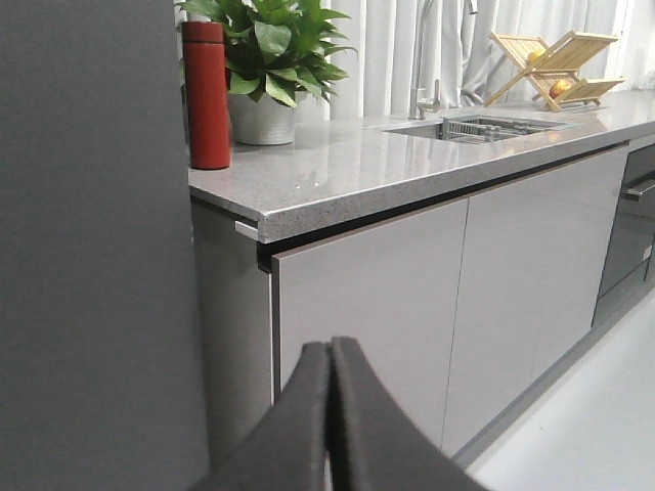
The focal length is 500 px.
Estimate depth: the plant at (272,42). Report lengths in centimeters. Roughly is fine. Approximately 100 cm.
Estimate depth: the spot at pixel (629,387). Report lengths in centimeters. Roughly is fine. Approximately 190 cm.
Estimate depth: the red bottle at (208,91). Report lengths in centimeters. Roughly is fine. Approximately 85 cm.
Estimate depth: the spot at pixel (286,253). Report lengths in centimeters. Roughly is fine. Approximately 73 cm.
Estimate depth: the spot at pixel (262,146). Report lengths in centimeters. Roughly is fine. Approximately 115 cm.
